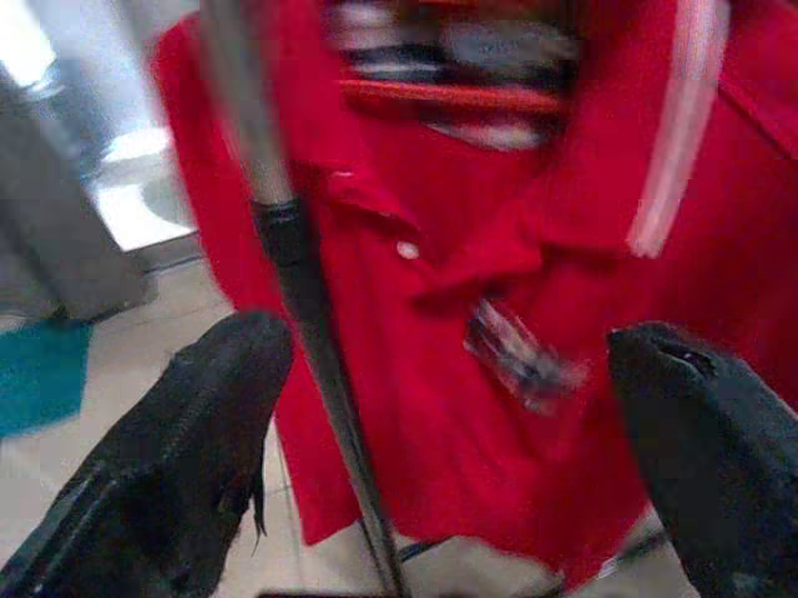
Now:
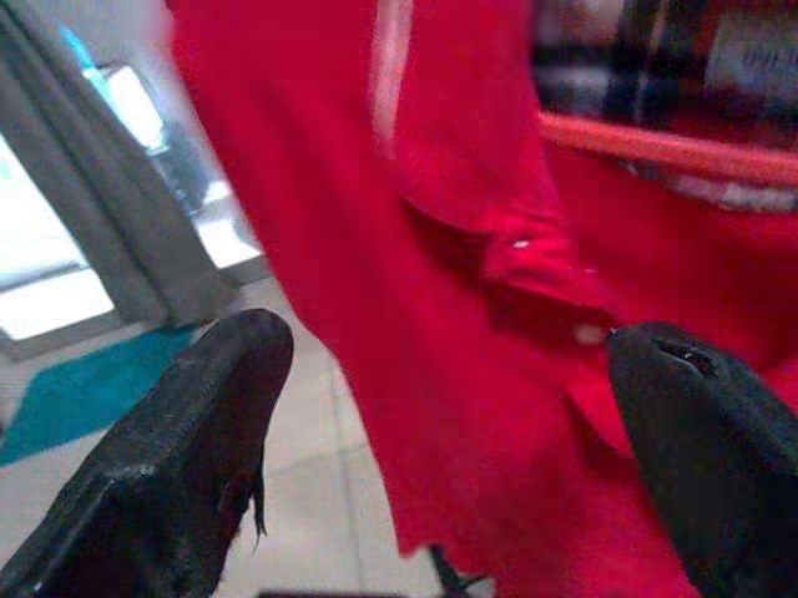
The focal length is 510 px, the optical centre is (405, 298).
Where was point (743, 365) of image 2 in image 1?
on the gripper
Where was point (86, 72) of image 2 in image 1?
out of view
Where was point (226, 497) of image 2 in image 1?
on the gripper
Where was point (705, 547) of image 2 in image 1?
on the gripper
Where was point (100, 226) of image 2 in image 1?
out of view
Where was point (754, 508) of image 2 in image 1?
on the gripper
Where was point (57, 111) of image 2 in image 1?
out of view
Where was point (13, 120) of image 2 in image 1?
out of view
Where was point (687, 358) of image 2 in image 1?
on the gripper
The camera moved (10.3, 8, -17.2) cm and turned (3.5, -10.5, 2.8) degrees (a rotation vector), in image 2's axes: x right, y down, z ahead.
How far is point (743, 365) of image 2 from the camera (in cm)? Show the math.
In image 1: it moves with the camera, so can't triangulate
Estimated depth ≈ 7.4 cm
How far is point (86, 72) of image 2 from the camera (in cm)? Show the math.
In image 1: out of view, so can't triangulate
Estimated depth ≈ 108.2 cm
